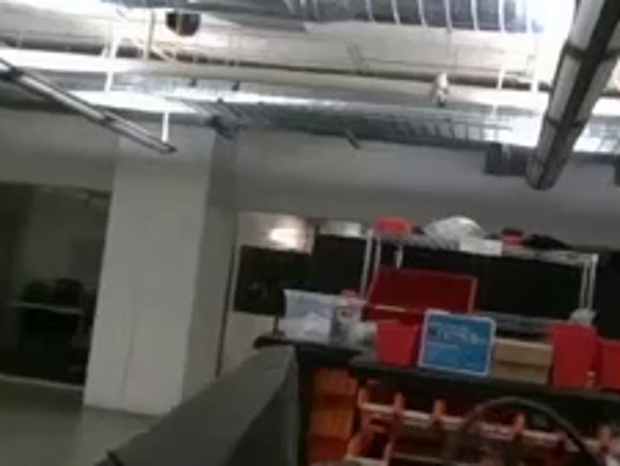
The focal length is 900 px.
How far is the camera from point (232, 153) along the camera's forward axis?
6.205m

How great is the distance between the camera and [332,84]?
210.02 inches

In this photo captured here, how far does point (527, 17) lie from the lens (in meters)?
4.031

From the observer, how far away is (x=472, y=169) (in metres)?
5.748

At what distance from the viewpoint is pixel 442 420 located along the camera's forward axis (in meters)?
2.231

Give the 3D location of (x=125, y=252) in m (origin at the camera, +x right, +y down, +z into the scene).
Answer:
(-1.236, 0.131, 6.137)

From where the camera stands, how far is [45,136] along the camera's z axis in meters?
6.221

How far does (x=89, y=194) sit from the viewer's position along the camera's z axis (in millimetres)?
6261

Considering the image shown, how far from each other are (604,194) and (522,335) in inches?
137.32

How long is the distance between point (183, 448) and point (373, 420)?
7.507ft

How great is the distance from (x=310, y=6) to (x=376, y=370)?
237.9cm

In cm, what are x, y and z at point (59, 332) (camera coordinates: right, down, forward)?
(-167.2, 66.9, 611.4)

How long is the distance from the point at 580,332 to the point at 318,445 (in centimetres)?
87.4

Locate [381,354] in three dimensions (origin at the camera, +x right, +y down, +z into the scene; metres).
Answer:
(0.194, 0.319, 2.334)

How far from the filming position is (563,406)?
217.9cm

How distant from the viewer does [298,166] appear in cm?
603.3
